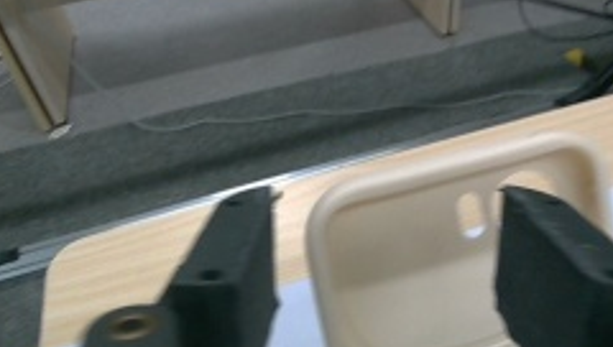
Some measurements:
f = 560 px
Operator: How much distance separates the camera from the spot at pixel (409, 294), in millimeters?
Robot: 147 mm
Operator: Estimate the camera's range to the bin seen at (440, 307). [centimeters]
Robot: 14.9 cm
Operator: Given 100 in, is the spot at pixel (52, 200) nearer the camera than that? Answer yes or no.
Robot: yes
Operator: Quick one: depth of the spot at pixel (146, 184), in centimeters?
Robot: 137.7 cm
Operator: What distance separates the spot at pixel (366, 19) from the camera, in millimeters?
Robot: 1879 mm
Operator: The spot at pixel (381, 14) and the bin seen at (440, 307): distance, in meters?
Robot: 1.855 m
